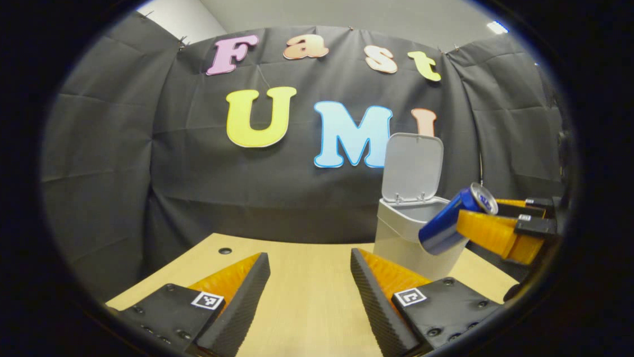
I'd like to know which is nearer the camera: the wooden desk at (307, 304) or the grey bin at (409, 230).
Closer: the grey bin
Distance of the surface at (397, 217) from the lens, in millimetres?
It's roughly 363 millimetres from the lens.
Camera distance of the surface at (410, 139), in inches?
About 18.2 inches from the camera.
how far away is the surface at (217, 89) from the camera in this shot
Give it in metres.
Its depth is about 0.705 metres.
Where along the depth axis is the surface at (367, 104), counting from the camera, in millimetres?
Maybe 734 millimetres.
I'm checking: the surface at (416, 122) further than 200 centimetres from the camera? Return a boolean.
false
